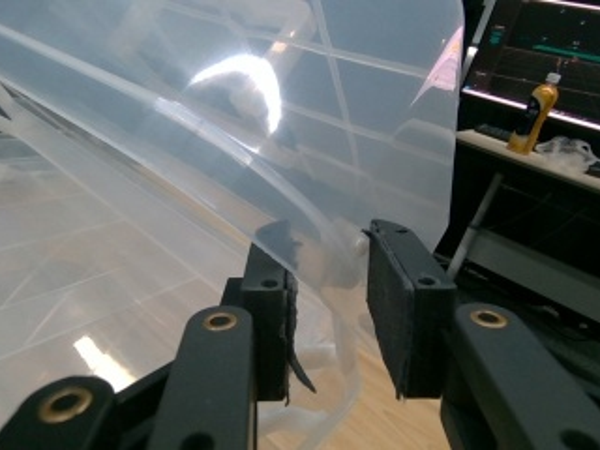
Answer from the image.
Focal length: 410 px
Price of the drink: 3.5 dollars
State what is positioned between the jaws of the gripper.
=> The edge of a translucent plastic object is between the open jaws, though they do not appear to be closed on it.
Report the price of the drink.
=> The drink costs 3.5 dollars.
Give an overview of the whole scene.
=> A black two-jawed gripper reaches toward a large, translucent plastic object that fills much of the view and shows bright reflections. On the right, a bottle with a yellow-orange look and some crumpled clear plastic sit on a pale surface, with a dark screen behind them.
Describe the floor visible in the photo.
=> The floor at the bottom of the photo has a light wood look.
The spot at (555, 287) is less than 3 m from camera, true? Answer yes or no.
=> yes
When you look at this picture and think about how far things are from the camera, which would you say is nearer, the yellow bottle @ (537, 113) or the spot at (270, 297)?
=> The spot at (270, 297) is closer to the camera.
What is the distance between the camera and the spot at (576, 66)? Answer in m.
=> Somewhere near 1.3 m.
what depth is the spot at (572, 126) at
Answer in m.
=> The spot at (572, 126) sits about 1.3 m away.
